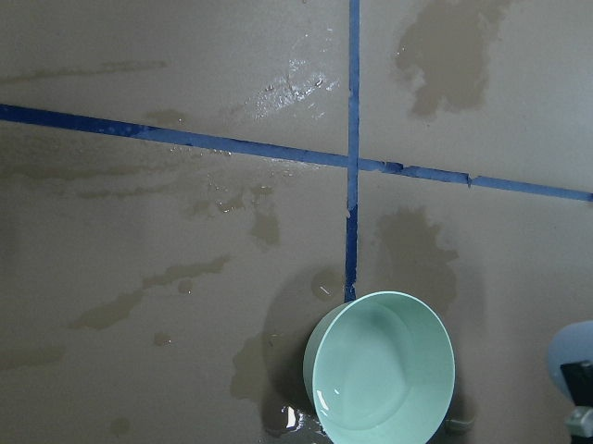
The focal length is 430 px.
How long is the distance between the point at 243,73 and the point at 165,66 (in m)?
0.06

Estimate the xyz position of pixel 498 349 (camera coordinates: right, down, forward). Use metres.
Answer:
(0.188, 0.117, 0.402)

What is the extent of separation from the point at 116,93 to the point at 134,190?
0.07 metres

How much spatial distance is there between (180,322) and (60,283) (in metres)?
0.08

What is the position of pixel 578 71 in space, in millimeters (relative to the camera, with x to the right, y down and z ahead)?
(316, -172, 480)

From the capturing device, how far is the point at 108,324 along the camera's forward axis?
0.28 metres

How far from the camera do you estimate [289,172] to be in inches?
13.35

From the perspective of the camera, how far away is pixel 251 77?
33.4cm

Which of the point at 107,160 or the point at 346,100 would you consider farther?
the point at 346,100

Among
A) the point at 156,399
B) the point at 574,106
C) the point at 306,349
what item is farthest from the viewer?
the point at 574,106

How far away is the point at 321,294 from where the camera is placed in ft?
1.12

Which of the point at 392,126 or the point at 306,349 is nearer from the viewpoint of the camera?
the point at 306,349

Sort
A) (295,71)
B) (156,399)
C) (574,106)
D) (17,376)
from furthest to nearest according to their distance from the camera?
(574,106), (295,71), (156,399), (17,376)

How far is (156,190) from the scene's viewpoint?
30.0 centimetres

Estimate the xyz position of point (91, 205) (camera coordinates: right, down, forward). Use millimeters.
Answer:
(-136, -12, 284)

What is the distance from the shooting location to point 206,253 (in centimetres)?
30.9

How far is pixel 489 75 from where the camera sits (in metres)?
0.43

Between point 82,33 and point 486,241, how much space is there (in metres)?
0.38

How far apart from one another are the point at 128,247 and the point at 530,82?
0.42 m

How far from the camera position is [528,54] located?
0.45 meters

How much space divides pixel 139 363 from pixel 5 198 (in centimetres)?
13.5

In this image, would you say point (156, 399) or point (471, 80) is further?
point (471, 80)

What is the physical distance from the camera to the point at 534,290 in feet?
1.40
